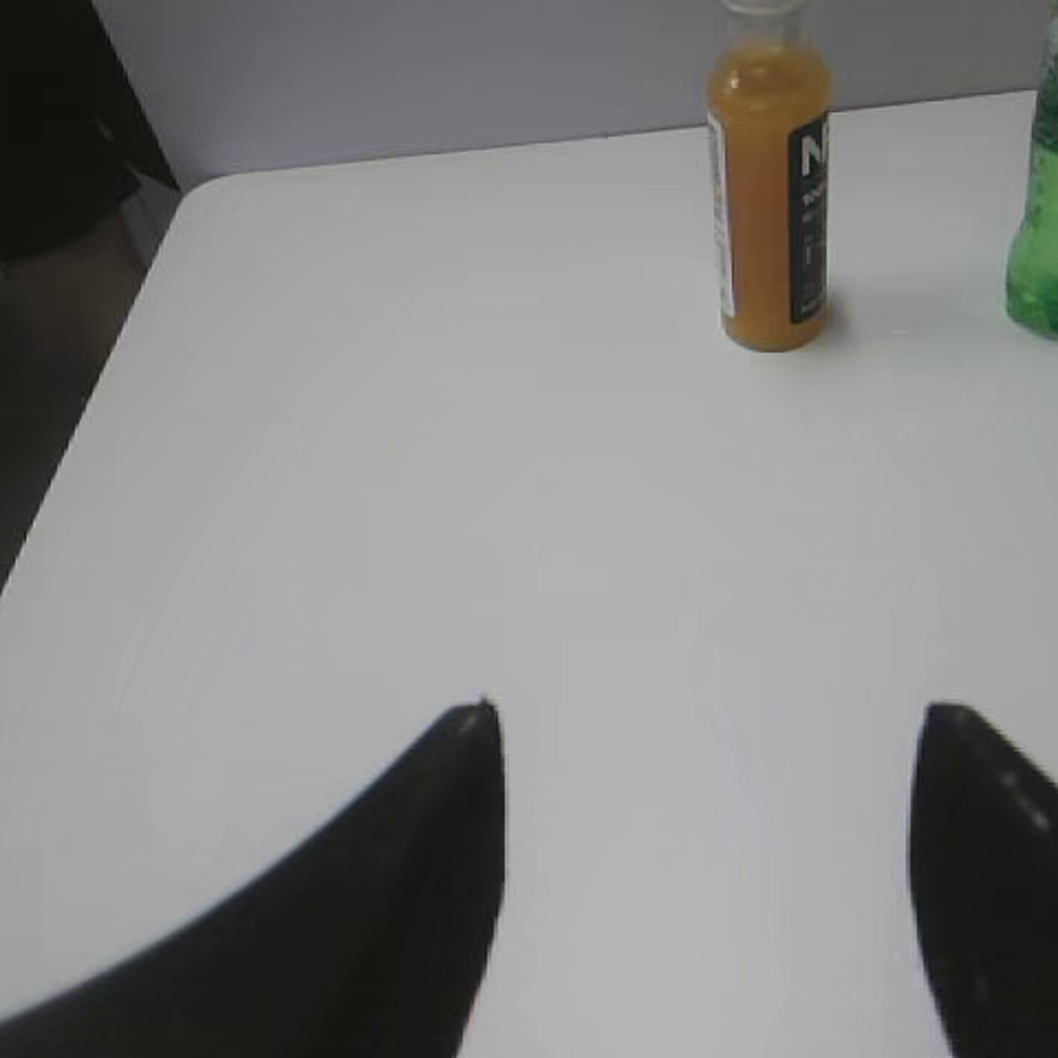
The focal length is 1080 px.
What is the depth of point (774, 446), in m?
0.44
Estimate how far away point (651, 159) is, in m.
0.60
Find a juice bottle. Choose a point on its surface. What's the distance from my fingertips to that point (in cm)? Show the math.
Where the fingertips would meet: pixel (705, 790), depth: about 12.0 cm
Juice bottle: pixel (770, 87), depth: about 39.9 cm
Forward = object depth - fingertip depth = 39.9 - 12.0 = 27.9 cm
Right of the fingertips: about 2.9 cm
Down from the fingertips: about -18.4 cm
Total distance = sqrt(forward^2 + right^2 + down^2) = sqrt(27.9^2 + 2.9^2 + (-18.4)^2) = 33.5 cm
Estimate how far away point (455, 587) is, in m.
0.40
